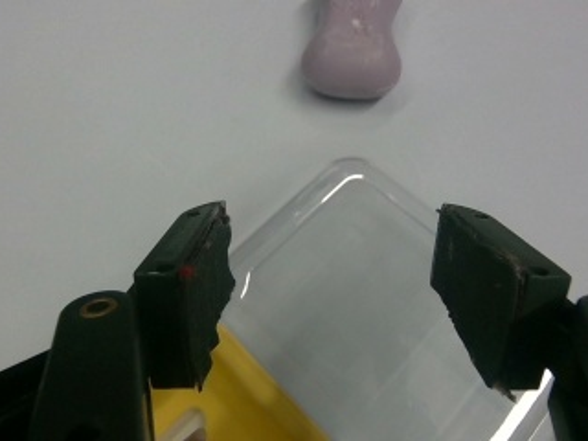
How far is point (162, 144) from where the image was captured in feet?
0.700

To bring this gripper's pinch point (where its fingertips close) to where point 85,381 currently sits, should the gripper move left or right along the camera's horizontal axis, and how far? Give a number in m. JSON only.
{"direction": "left", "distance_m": 0.039}

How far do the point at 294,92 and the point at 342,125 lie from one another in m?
0.035

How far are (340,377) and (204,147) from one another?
0.131m

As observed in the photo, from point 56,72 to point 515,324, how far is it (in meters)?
0.273

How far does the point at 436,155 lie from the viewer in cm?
20.2

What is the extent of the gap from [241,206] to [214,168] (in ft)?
0.090

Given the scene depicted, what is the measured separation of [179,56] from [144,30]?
0.035m

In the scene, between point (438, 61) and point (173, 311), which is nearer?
point (173, 311)

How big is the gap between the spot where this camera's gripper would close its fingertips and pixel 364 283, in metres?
0.069

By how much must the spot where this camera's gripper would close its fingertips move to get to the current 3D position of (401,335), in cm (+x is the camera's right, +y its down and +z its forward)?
(3.5, 4.0, 5.2)

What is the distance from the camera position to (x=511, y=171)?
0.196 m

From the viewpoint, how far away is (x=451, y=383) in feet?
0.516

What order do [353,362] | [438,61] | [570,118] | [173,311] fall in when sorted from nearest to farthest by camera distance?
1. [173,311]
2. [353,362]
3. [570,118]
4. [438,61]

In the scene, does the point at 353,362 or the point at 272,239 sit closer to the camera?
the point at 353,362

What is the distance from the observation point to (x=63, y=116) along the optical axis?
0.740 ft

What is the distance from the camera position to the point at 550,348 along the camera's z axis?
0.074 meters

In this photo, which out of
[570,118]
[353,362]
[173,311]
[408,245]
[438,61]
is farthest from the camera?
[438,61]

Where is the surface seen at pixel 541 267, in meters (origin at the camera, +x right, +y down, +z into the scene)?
(0.046, 0.009, 0.073)

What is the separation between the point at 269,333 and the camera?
16.9cm

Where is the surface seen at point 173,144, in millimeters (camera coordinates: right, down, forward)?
(-64, -41, 213)

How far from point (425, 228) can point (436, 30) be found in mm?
134

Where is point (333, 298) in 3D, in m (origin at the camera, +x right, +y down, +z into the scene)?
(0.017, 0.034, 0.174)

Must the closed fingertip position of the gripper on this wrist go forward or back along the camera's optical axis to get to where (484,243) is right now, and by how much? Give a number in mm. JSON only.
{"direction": "back", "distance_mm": 30}

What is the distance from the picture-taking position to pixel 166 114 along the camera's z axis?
22.2cm

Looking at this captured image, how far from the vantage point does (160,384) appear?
0.254 feet

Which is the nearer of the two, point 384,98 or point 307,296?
point 307,296
